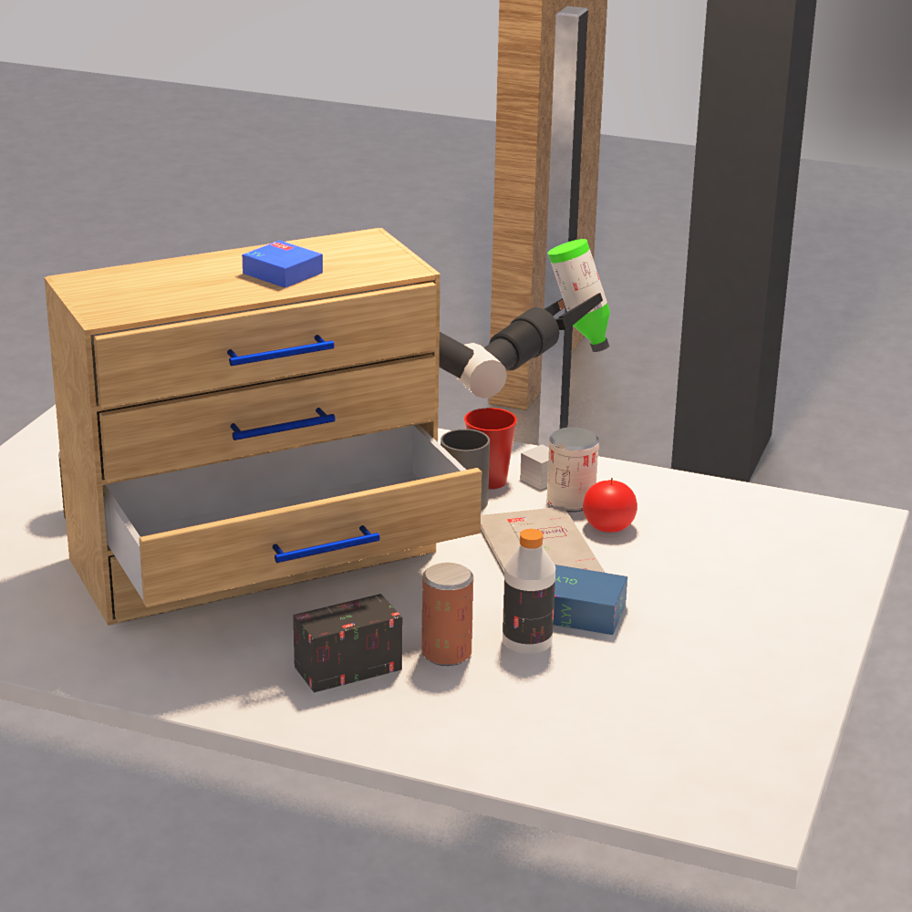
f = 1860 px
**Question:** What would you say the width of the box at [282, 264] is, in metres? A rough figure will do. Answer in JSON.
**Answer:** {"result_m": 0.1}

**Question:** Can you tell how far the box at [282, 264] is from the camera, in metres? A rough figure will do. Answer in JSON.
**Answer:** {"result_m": 2.4}

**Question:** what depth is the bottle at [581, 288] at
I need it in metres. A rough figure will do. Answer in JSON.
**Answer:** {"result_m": 3.1}

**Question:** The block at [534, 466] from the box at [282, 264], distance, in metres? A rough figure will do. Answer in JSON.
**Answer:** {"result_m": 0.6}

